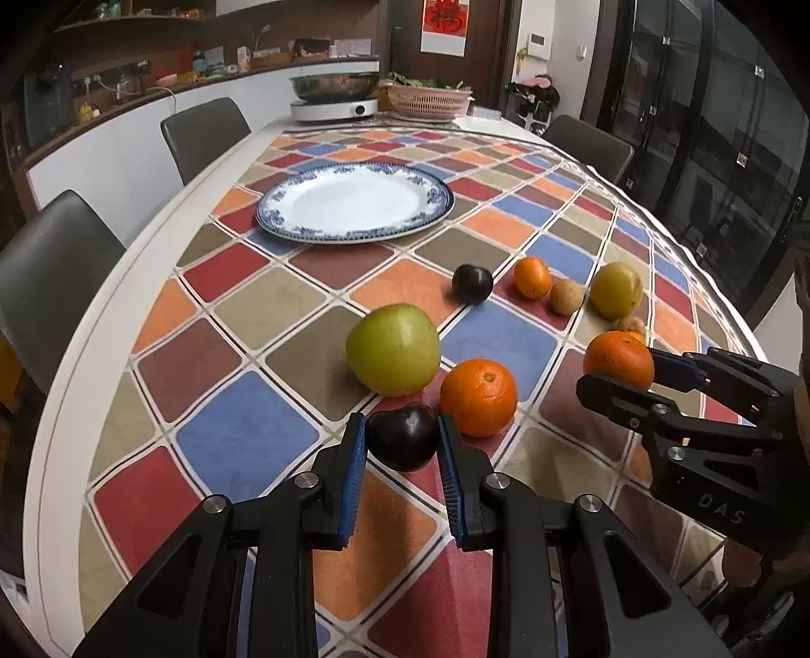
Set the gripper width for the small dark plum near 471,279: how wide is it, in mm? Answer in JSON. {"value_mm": 29}
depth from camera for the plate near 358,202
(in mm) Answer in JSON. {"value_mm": 314}
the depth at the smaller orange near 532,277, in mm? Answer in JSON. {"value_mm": 214}
